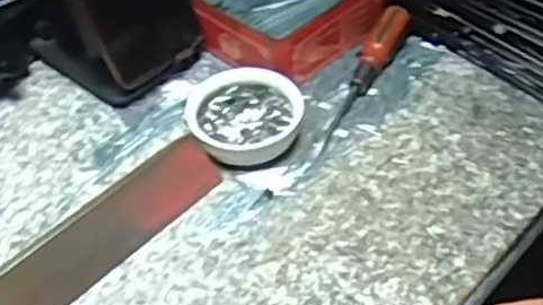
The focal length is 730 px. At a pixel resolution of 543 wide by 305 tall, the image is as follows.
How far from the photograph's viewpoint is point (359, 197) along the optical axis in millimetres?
446

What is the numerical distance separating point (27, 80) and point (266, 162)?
0.20 metres

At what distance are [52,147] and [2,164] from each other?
33 millimetres

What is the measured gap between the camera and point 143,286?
40.7cm

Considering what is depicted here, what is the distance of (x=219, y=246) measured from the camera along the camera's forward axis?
424 mm

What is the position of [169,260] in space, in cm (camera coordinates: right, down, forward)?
(-5.8, 6.2, 41.9)

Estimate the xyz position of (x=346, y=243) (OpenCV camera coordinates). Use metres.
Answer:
(0.043, 0.053, 0.422)

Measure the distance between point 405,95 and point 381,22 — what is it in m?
0.07

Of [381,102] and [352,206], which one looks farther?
[381,102]

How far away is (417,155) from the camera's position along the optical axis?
46.9cm

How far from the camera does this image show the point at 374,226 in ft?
1.41

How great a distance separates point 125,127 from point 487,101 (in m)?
0.25

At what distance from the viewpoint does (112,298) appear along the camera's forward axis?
1.320 feet

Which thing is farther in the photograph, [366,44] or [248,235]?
[366,44]

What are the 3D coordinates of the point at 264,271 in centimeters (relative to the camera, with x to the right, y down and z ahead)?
(-0.4, 6.7, 41.0)

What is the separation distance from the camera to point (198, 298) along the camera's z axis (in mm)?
399

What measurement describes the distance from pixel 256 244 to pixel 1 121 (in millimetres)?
212

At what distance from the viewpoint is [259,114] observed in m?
0.48

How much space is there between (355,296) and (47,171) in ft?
0.71

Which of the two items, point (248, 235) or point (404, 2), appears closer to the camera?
point (248, 235)

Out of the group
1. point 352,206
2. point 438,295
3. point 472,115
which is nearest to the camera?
point 438,295

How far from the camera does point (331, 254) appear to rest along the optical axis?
0.42m

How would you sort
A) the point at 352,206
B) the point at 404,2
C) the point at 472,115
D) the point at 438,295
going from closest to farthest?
1. the point at 438,295
2. the point at 352,206
3. the point at 472,115
4. the point at 404,2
